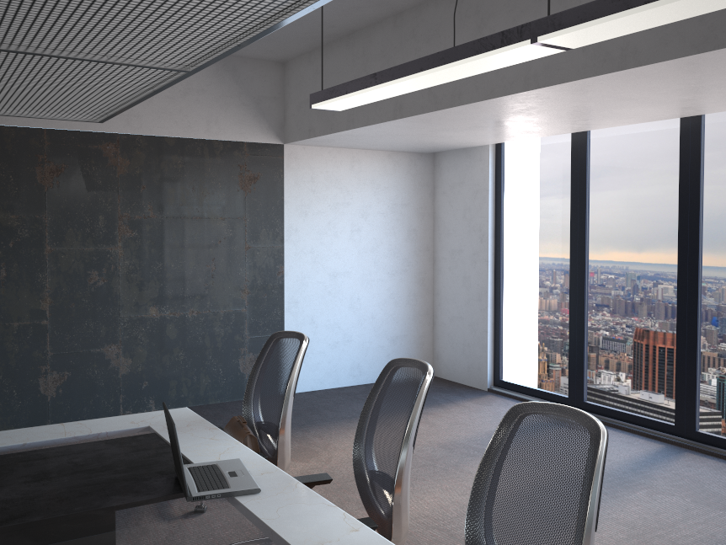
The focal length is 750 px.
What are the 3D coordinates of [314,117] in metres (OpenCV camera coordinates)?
(-0.45, -1.44, 6.94)

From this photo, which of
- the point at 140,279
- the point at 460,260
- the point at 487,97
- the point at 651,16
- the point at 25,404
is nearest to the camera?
the point at 651,16

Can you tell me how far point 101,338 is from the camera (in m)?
6.74

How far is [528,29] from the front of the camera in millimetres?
2979

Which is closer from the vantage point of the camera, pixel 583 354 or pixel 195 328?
pixel 583 354

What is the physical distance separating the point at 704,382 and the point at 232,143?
4689mm

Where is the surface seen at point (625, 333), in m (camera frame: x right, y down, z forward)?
(2.25, 0.53, 6.34)

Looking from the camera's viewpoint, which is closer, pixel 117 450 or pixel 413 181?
pixel 117 450

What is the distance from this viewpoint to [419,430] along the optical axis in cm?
630

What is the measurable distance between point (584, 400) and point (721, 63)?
149 inches

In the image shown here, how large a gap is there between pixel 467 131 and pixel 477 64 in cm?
313

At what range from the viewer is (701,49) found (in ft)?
11.4

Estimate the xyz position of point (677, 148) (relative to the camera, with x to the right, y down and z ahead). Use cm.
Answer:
(249, -98, 582)

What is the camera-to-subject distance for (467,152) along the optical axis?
7953 millimetres

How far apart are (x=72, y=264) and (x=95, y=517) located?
4.46m

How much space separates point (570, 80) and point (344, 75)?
2.68m

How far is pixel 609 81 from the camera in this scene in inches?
164

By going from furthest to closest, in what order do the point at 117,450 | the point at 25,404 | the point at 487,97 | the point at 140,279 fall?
1. the point at 140,279
2. the point at 25,404
3. the point at 487,97
4. the point at 117,450

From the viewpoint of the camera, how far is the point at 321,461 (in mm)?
5502

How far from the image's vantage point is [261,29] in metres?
2.23

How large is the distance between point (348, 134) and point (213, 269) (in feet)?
6.11

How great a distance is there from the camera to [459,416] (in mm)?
6759

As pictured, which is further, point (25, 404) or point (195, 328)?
point (195, 328)
